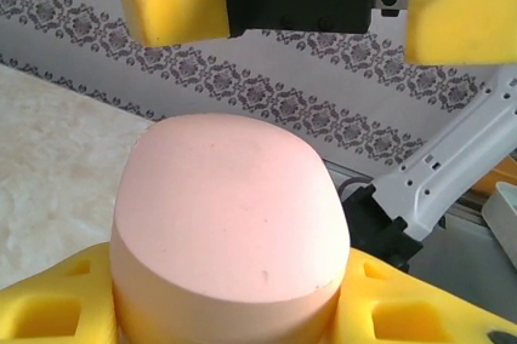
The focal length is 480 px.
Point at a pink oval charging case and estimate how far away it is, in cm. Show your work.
Location: (229, 245)
Edges: (112, 237), (344, 270)
Span in pixels = √((344 - 112)² + (270 - 237)²) = 234 px
Physical span ≈ 3.5 cm
Distance = focal length · physical span / span in pixels = 480 · 3.5 / 234 = 7.2 cm
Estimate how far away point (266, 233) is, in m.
0.071
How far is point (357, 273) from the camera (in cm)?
7.7
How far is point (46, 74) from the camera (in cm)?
78.6
